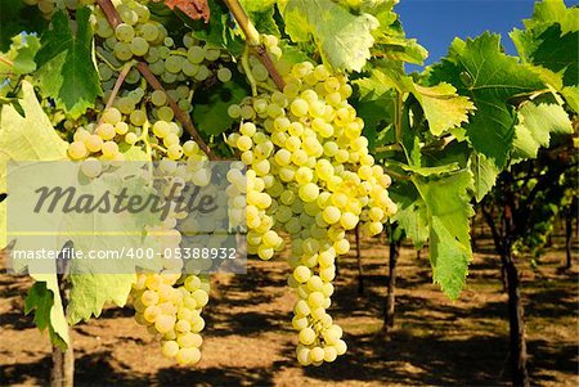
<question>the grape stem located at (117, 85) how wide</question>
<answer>roughly 5 mm</answer>
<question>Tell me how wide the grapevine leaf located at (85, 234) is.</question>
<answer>roughly 126 mm</answer>
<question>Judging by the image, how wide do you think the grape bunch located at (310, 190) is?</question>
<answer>roughly 126 mm</answer>
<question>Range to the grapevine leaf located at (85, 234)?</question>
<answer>roughly 710 mm</answer>
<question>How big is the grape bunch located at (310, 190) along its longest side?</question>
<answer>roughly 265 mm</answer>
